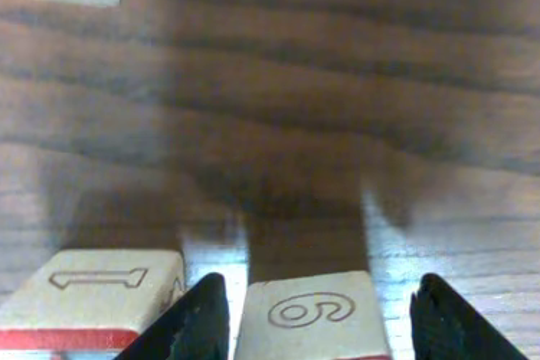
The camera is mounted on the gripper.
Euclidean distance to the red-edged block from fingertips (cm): 0.4
